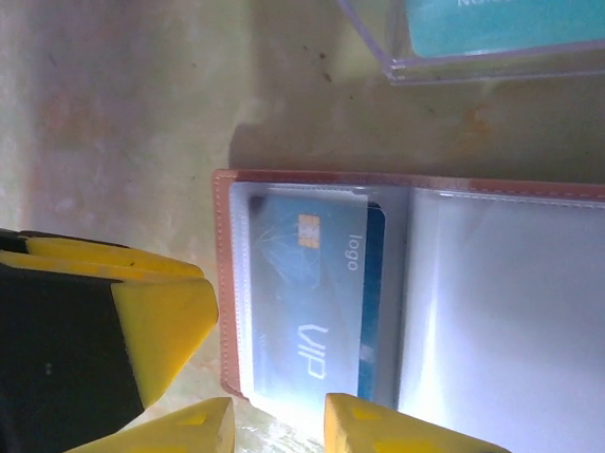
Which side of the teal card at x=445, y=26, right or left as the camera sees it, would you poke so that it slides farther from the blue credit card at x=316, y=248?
left
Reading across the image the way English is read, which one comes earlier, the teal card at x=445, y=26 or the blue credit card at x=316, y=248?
the blue credit card
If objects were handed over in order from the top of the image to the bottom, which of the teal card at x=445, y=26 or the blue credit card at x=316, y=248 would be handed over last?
the blue credit card
